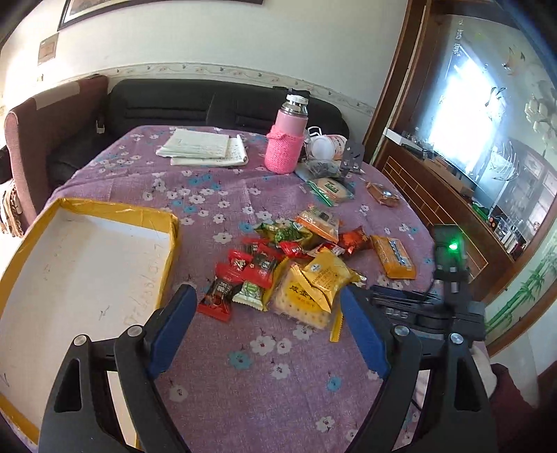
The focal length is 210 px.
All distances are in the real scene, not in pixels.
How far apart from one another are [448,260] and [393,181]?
128.4 centimetres

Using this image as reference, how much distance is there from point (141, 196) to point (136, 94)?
1.339 metres

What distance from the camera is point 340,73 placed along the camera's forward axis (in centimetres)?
136.6

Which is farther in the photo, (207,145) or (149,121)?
(149,121)

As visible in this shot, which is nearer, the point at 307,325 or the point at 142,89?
the point at 307,325

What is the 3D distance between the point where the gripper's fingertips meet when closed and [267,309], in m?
0.110

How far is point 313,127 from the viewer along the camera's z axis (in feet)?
4.612

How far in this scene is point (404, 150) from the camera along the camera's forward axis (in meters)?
1.085

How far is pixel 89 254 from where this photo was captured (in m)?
0.211

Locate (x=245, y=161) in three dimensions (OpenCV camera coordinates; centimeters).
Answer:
(-4.9, -14.9, 46.4)

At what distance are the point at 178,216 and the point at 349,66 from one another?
1868mm

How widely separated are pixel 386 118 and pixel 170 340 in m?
1.871

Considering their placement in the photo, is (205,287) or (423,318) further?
(205,287)

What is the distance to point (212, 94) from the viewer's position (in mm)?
1212

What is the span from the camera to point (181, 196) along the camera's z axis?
0.347 metres

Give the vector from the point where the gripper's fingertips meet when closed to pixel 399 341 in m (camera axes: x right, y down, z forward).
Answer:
(0.051, 0.008, -0.068)

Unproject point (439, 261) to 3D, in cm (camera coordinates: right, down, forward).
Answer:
(15.7, 3.0, 14.9)

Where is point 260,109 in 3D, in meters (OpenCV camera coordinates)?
(-0.049, -0.819, 1.316)

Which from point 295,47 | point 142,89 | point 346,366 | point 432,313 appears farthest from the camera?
point 295,47

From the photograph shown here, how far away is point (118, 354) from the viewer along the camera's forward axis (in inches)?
2.10

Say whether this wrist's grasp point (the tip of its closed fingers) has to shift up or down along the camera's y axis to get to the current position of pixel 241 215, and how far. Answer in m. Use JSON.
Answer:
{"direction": "up", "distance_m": 0.056}

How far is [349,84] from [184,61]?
135.0 cm

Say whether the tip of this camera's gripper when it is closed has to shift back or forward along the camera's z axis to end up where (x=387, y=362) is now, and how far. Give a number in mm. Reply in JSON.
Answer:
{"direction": "back", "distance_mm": 74}

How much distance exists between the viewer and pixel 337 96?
4.898 feet

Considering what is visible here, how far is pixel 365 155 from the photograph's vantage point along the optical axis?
1.570m

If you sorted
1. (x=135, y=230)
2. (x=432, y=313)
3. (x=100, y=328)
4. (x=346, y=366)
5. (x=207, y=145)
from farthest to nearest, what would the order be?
(x=207, y=145) > (x=135, y=230) > (x=346, y=366) > (x=100, y=328) > (x=432, y=313)

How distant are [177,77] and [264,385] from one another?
180.5 centimetres
